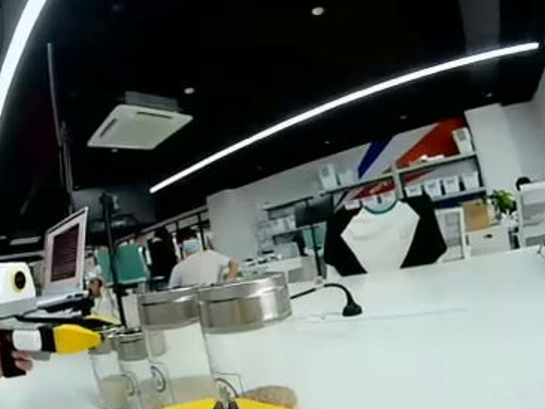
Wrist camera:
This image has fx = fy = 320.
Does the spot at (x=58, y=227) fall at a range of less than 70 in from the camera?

yep

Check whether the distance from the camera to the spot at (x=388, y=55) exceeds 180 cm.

yep

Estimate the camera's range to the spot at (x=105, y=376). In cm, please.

24.4 cm

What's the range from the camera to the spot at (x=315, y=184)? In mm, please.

5517 mm

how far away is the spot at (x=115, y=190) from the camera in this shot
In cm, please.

212.8 cm

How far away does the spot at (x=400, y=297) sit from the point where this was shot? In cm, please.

58.6 cm

